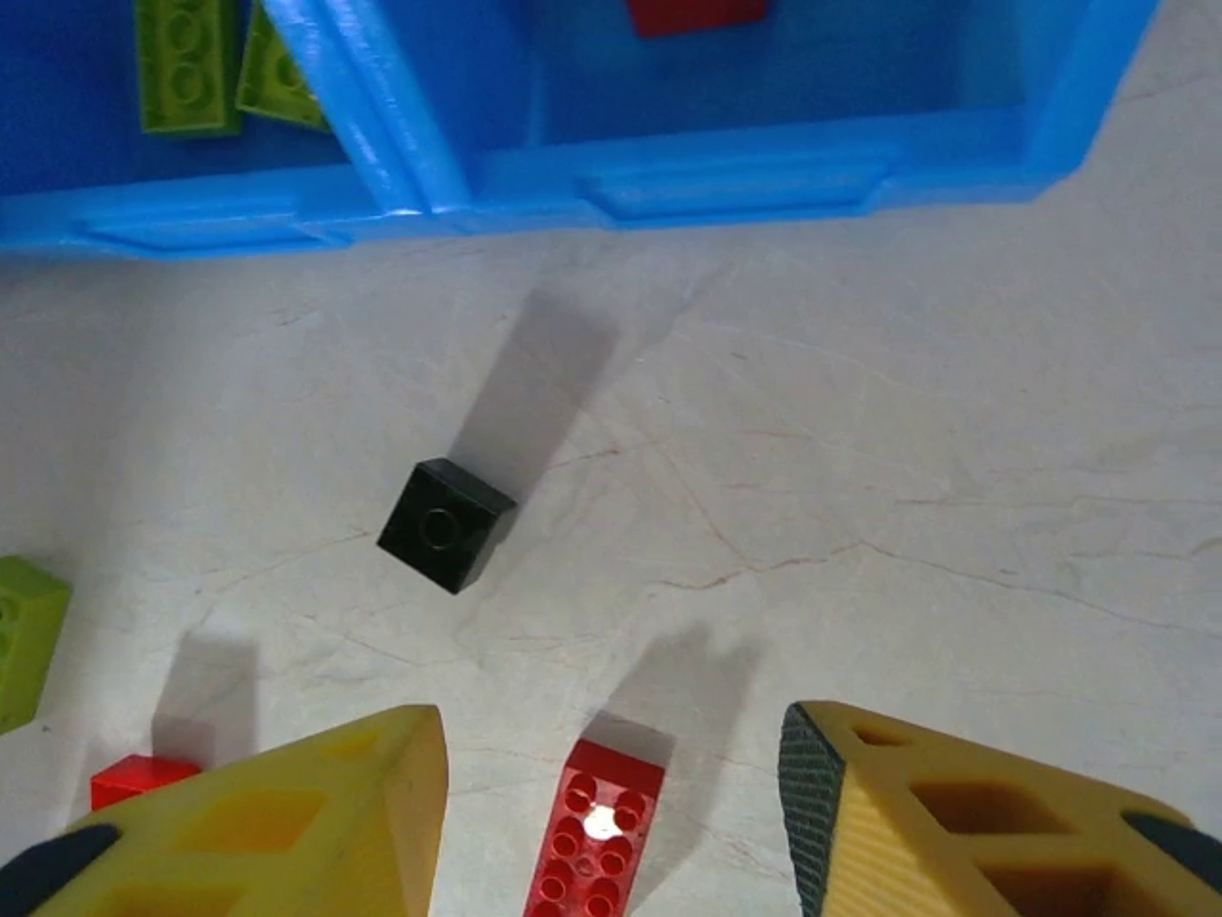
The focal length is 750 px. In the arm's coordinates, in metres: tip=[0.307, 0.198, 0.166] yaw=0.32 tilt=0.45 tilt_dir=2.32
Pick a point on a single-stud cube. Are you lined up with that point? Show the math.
Single-stud cube: pixel (443, 530)
Spot straight below the gripper: (706, 546)
Error right in the image ≈ -0.081 m
Error up in the image ≈ 0.007 m
Image right, in the arm's axes = (cos(yaw), sin(yaw)) = (cos(0.32), sin(0.32)) = (0.949, 0.315)
Image up, in the arm's axes = (-sin(yaw), cos(yaw)) = (-0.315, 0.949)
Move = error right * image right + error up * image up = -0.081 * (0.949, 0.315) + 0.007 * (-0.315, 0.949) = (-0.079, -0.019) m
Goal = tip + move = (0.307, 0.198) + (-0.079, -0.019) = (0.228, 0.179) m
Distance to move = sqrt((-0.079)^2 + (-0.019)^2) = 0.081 m
Lined up (within 0.02 m)? 0.081 >= 0.02, so no
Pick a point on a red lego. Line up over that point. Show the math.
Red lego: pixel (608, 791)
Spot straight below the gripper: (706, 546)
Error right in the image ≈ -0.031 m
Error up in the image ≈ -0.076 m
Image right, in the arm's axes = (cos(yaw), sin(yaw)) = (cos(0.32), sin(0.32)) = (0.949, 0.315)
Image up, in the arm's axes = (-sin(yaw), cos(yaw)) = (-0.315, 0.949)
Move = error right * image right + error up * image up = -0.031 * (0.949, 0.315) + (-0.076) * (-0.315, 0.949) = (-0.005, -0.082) m
Goal = tip + move = (0.307, 0.198) + (-0.005, -0.082) = (0.302, 0.116) m
Distance to move = sqrt((-0.005)^2 + (-0.082)^2) = 0.082 m
Already lined up (within 0.02 m)? 0.082 >= 0.02, so no
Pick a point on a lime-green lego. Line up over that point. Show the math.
Lime-green lego: pixel (31, 593)
Spot straight below the gripper: (706, 546)
Error right in the image ≈ -0.257 m
Error up in the image ≈ -0.021 m
Image right, in the arm's axes = (cos(yaw), sin(yaw)) = (cos(0.32), sin(0.32)) = (0.949, 0.315)
Image up, in the arm's axes = (-sin(yaw), cos(yaw)) = (-0.315, 0.949)
Move = error right * image right + error up * image up = -0.257 * (0.949, 0.315) + (-0.021) * (-0.315, 0.949) = (-0.237, -0.101) m
Goal = tip + move = (0.307, 0.198) + (-0.237, -0.101) = (0.070, 0.097) m
Distance to move = sqrt((-0.237)^2 + (-0.101)^2) = 0.258 m
Already lined up (within 0.02 m)? 0.258 >= 0.02, so no
